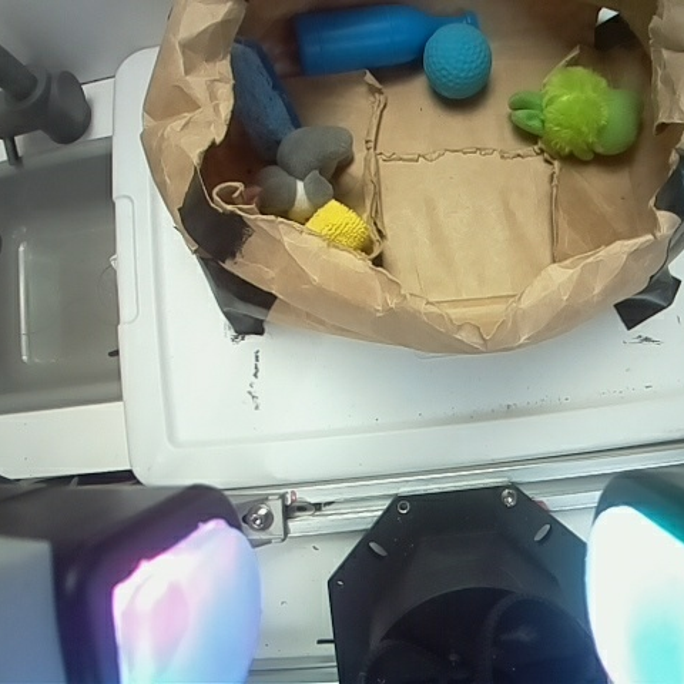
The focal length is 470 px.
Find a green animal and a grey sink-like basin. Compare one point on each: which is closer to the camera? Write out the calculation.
Green animal: pixel (579, 114), depth ≈ 24.7 cm
Grey sink-like basin: pixel (40, 314), depth ≈ 34.6 cm
Comparison: 24.7 < 34.6
Closer: green animal
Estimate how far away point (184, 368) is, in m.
0.284
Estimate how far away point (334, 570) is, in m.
0.274
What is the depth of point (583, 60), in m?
0.282
